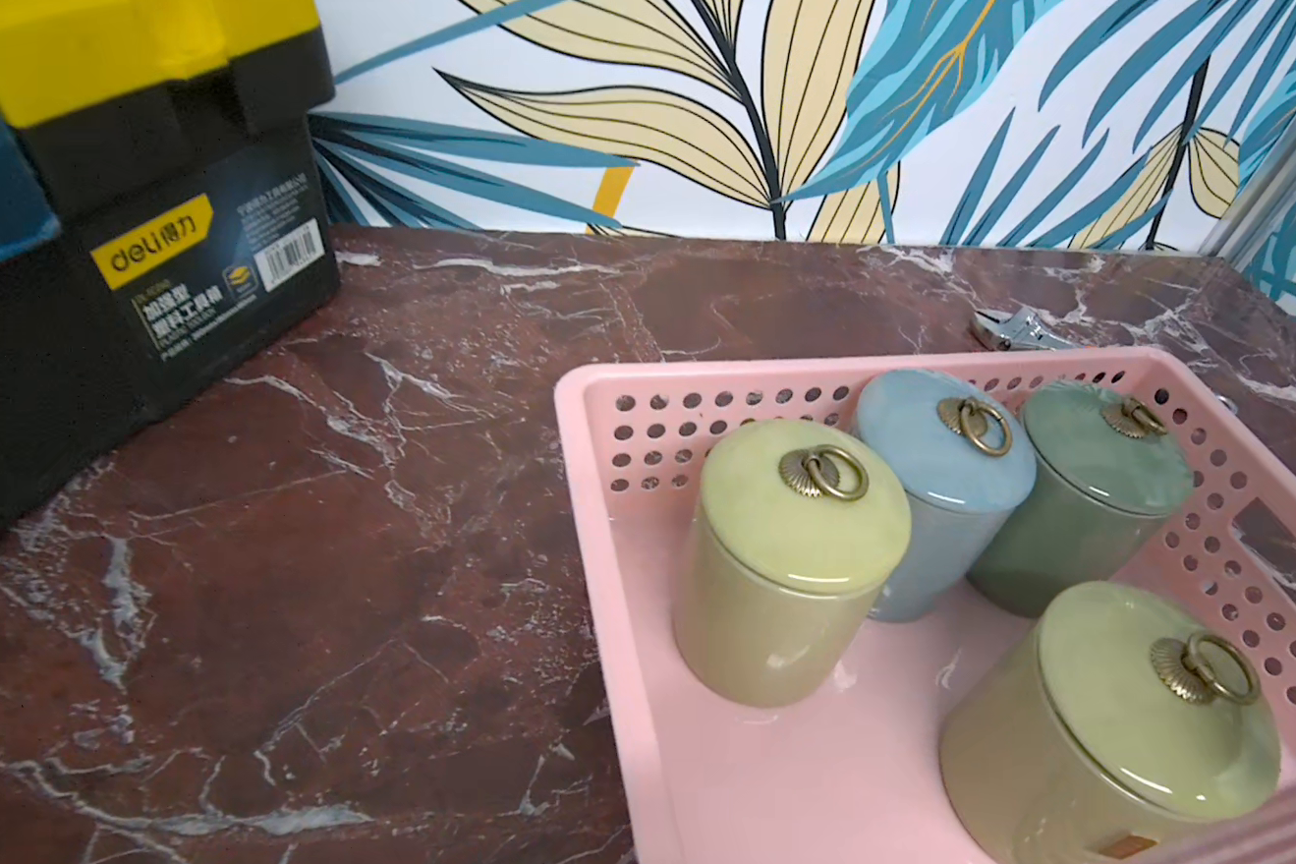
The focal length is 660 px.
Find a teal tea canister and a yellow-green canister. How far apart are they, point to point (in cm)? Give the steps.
Teal tea canister: pixel (1112, 469), depth ~ 28.3 cm
Yellow-green canister: pixel (1112, 743), depth ~ 20.1 cm
Difference across the image ~ 9.7 cm
Depth difference = 28.3 - 20.1 = 8.2 cm
Distance = sqrt(difference across the image**2 + depth difference**2) = sqrt(9.7**2 + 8.2**2) = 12.7 cm
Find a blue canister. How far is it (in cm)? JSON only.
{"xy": [929, 420], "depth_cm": 27.2}
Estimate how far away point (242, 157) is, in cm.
29.6
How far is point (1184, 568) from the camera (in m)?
0.363
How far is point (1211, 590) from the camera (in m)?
0.354
